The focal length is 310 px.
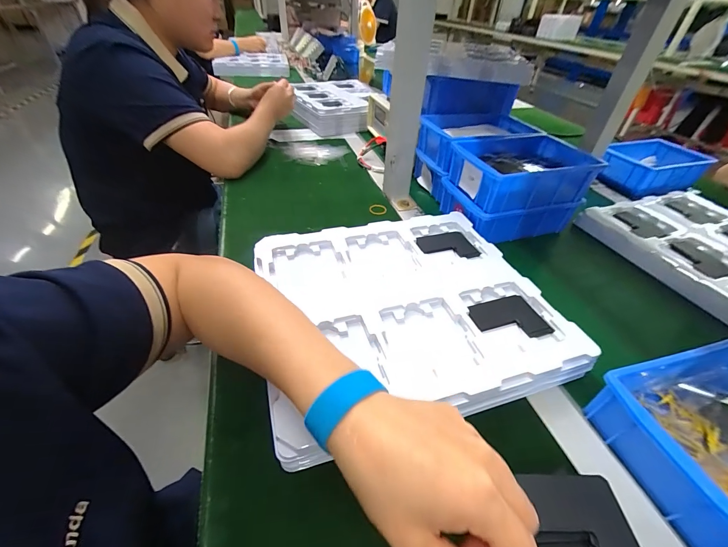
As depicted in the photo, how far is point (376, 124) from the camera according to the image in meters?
0.844

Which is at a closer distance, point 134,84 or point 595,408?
point 595,408

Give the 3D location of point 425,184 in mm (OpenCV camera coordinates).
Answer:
(127, -185, 653)

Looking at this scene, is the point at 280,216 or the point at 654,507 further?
the point at 280,216

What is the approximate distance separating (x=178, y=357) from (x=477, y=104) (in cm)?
123.2

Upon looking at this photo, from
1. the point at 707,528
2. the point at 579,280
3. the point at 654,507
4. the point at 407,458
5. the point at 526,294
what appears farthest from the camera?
the point at 579,280

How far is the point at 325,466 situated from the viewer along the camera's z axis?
10.30 inches

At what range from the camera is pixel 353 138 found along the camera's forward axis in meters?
0.857

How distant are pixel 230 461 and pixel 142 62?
66.3cm

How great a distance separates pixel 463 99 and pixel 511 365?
0.520 m

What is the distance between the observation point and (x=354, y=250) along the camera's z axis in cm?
44.3

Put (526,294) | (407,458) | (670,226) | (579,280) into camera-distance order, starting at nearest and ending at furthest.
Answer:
1. (407,458)
2. (526,294)
3. (579,280)
4. (670,226)

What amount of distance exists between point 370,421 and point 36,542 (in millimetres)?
185

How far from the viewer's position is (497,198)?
17.80 inches

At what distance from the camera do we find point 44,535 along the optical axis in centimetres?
17.1

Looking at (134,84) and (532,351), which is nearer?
(532,351)

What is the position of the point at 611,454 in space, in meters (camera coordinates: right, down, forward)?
(0.223, 0.163, 0.283)

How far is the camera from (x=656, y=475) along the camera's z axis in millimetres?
253

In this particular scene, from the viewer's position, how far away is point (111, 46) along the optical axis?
1.768ft

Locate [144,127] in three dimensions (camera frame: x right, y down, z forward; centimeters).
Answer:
(-40.1, -26.7, 57.4)

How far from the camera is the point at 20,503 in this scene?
16.1 centimetres

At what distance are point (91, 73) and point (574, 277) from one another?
0.870 m

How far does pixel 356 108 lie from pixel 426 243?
562mm
